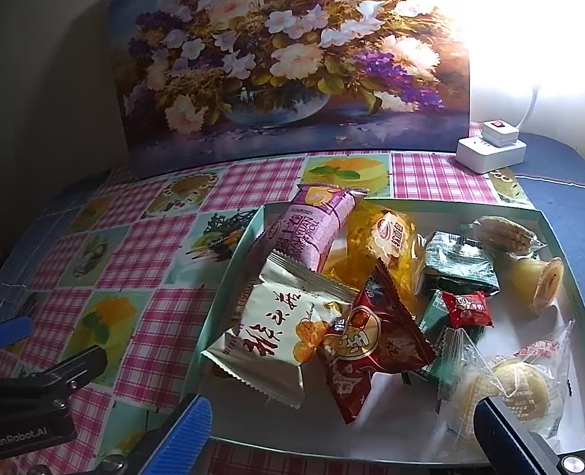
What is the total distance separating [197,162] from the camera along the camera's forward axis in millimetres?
528

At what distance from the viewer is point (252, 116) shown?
0.47 meters

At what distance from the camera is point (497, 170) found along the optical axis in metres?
0.36

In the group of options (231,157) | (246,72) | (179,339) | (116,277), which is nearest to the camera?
(179,339)

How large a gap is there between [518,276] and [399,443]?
16.3cm

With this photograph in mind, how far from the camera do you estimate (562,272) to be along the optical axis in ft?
0.62

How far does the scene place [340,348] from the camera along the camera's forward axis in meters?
0.17

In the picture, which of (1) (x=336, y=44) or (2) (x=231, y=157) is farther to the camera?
(2) (x=231, y=157)

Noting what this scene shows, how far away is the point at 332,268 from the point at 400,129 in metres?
0.28

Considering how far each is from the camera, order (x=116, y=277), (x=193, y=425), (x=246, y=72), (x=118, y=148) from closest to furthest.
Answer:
(x=193, y=425), (x=116, y=277), (x=246, y=72), (x=118, y=148)

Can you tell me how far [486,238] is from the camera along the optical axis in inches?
8.94

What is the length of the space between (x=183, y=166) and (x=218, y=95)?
143mm

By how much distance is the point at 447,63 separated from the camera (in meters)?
0.35

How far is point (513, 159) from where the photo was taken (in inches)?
14.29

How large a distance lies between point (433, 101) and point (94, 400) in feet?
1.76

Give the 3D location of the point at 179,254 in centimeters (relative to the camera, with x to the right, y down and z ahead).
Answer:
(-13.3, 1.5, 35.6)

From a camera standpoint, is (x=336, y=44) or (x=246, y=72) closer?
(x=336, y=44)

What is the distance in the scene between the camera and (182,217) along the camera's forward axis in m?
0.42

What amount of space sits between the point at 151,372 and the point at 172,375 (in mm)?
25

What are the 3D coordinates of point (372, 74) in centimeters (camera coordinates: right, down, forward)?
(10.0, -23.4, 39.3)

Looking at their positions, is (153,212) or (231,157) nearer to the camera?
(153,212)

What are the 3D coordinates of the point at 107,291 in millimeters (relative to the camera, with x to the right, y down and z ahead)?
(-234, 54, 344)

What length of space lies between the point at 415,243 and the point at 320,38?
0.33 meters
